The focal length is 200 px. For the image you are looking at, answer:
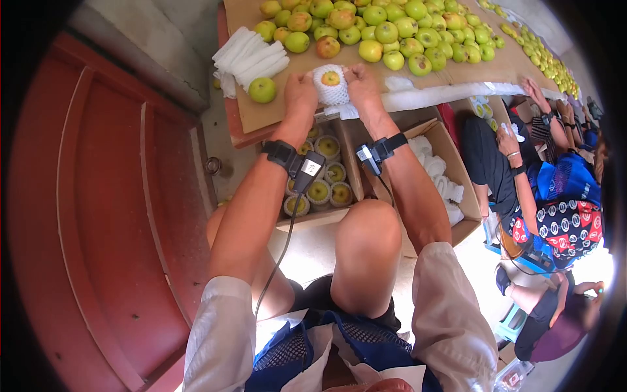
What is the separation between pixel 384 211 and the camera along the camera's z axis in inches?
10.96

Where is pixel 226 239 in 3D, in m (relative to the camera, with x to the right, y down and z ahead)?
(-0.113, 0.048, 0.246)

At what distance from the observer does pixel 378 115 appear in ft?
1.001

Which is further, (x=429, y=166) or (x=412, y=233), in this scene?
(x=429, y=166)

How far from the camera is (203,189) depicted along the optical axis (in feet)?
2.522

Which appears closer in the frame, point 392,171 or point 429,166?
point 392,171

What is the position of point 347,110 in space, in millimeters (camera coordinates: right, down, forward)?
(75, -195, 387)

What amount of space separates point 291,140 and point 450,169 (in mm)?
622

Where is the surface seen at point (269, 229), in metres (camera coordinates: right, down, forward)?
(-0.062, 0.038, 0.288)

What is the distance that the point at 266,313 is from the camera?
0.377 meters

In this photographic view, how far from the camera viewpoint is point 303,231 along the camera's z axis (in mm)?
792

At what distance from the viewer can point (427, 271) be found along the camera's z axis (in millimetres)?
242

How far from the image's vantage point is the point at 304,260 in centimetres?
83.5

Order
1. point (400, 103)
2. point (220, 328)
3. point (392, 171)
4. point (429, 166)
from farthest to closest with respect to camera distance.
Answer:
point (429, 166) > point (400, 103) > point (392, 171) > point (220, 328)

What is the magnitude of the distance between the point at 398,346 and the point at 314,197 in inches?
19.83

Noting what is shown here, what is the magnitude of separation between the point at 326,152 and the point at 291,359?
59.0 cm

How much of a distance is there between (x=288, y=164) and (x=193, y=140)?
28.57 inches

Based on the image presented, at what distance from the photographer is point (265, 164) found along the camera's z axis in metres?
0.282

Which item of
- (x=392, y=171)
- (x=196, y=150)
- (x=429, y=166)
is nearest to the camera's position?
(x=392, y=171)

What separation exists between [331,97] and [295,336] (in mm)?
435

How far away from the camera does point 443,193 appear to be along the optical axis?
591 mm

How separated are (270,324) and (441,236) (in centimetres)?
38.1

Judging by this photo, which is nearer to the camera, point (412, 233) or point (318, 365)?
point (318, 365)
